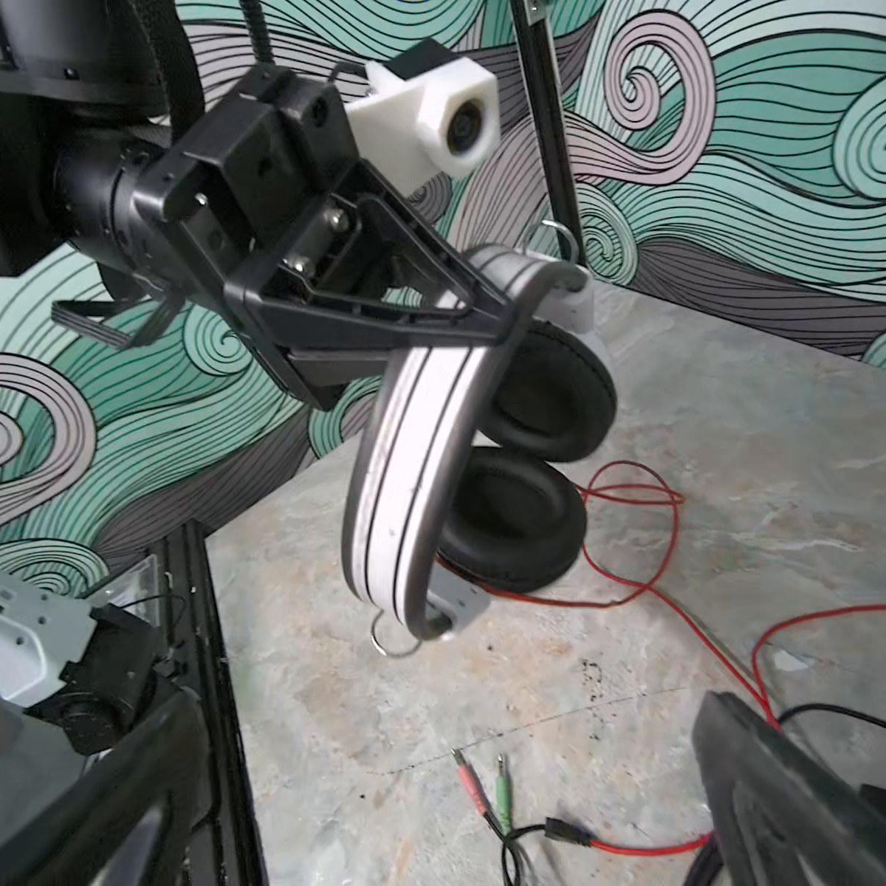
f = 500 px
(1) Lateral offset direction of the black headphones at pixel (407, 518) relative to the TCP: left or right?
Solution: Left
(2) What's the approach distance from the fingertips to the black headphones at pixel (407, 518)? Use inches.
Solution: About 2.9 inches
